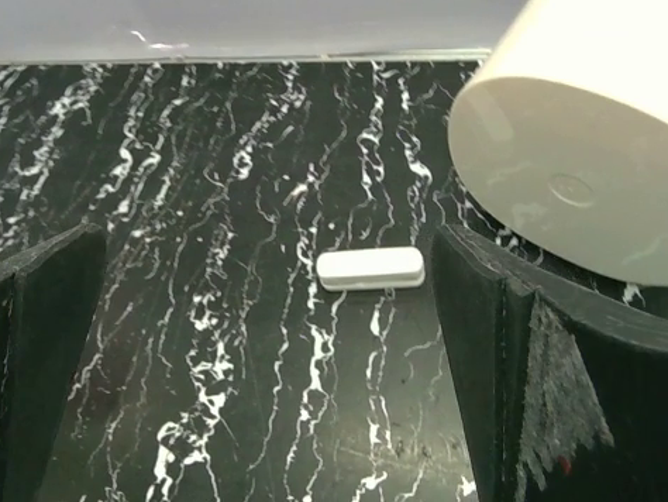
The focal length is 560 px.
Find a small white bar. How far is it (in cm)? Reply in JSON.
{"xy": [369, 268], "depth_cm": 53.9}
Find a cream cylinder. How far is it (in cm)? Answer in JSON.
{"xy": [606, 126], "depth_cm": 36.3}
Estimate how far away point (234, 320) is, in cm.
57.9
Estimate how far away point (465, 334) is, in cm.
12.2
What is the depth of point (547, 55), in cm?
38.3
